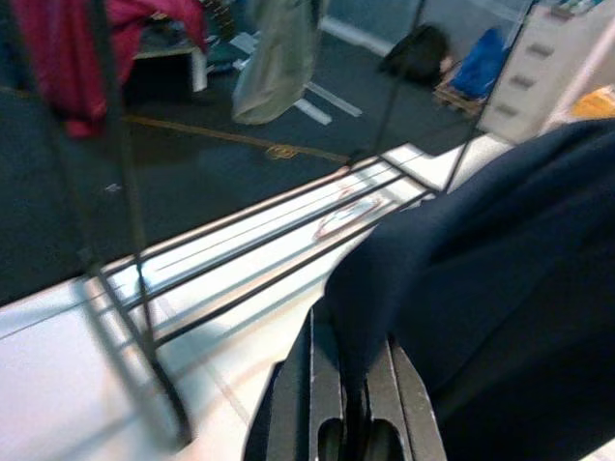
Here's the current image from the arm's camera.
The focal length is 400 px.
How far does pixel (311,324) lie from the point of view of this shot (inches)? Format: JSON
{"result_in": 3.3}
Calculate the distance from pixel (355,313) to pixel (311,324). Give it in inches. Format: JSON
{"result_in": 0.4}
Pick the nearer of pixel (408,176) and pixel (556,175). Format: JSON
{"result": "pixel (556,175)"}
